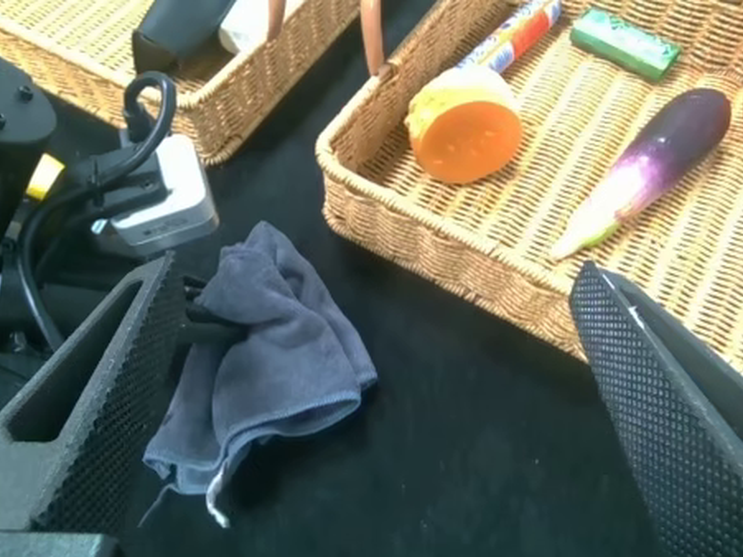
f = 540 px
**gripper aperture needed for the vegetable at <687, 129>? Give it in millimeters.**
37 mm

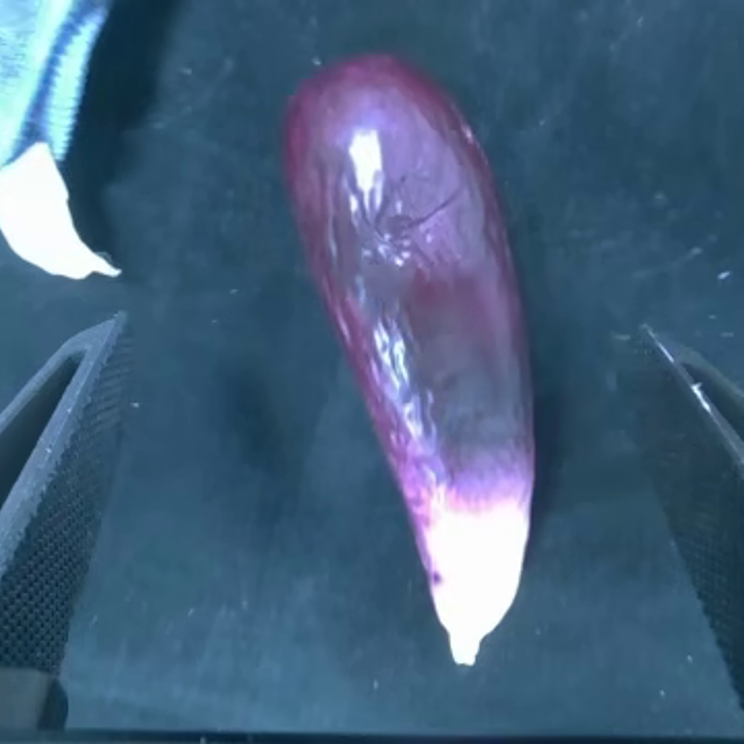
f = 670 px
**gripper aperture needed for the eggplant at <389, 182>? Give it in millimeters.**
38 mm

